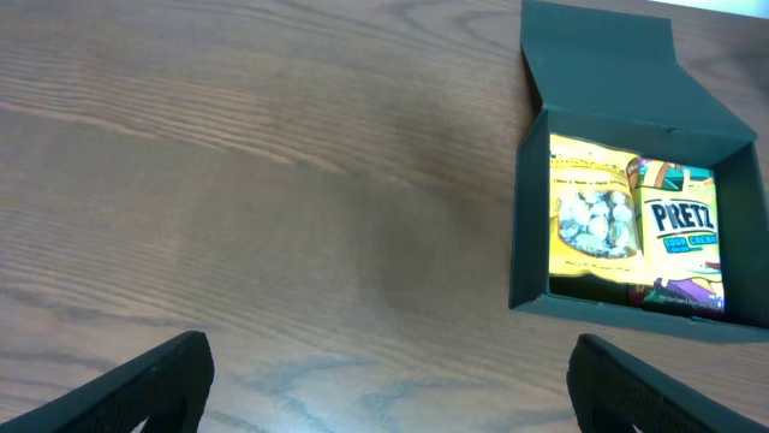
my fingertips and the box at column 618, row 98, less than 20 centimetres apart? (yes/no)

no

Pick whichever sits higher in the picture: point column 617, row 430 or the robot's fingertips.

the robot's fingertips

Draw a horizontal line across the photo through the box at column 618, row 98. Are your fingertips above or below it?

below

